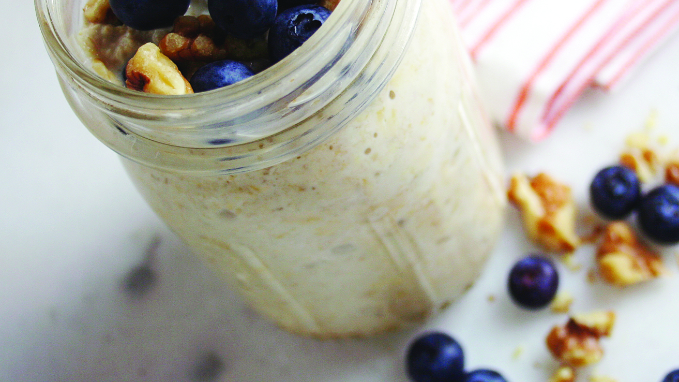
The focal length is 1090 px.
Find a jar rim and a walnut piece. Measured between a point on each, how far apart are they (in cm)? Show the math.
Jar rim: at (244, 84), depth ≈ 19.1 cm
Walnut piece: at (545, 211), depth ≈ 29.3 cm
Offset across the image ≈ 7.5 cm
Depth offset = 29.3 − 19.1 = 10.2 cm
Total distance = √(offset across the image² + depth offset²) = √(7.5² + 10.2²) = 12.7 cm
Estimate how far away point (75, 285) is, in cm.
30.2
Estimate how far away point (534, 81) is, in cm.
30.4
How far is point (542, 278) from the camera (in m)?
0.28
